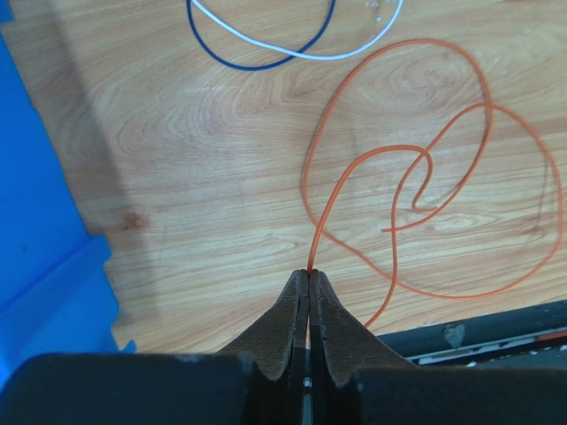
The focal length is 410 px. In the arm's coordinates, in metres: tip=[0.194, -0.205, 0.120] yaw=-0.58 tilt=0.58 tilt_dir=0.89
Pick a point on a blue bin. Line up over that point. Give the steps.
Blue bin: pixel (10, 300)
Spot straight below the gripper: (298, 207)
Gap right in the picture ≈ -0.123 m
Gap up in the picture ≈ -0.017 m
Picture right, in the arm's axes = (cos(yaw), sin(yaw)) = (cos(-0.58), sin(-0.58)) = (0.836, -0.548)
Picture up, in the arm's axes = (-sin(yaw), cos(yaw)) = (0.548, 0.836)
Move = gap right × picture right + gap up × picture up = -0.123 × (0.836, -0.548) + (-0.017) × (0.548, 0.836) = (-0.112, 0.053) m
New position = tip + move = (0.194, -0.205) + (-0.112, 0.053) = (0.082, -0.152) m
Length of the move = √((-0.112)² + 0.053²) = 0.124 m
Already lined up (within 0.02 m)? 0.124 ≥ 0.02, so no
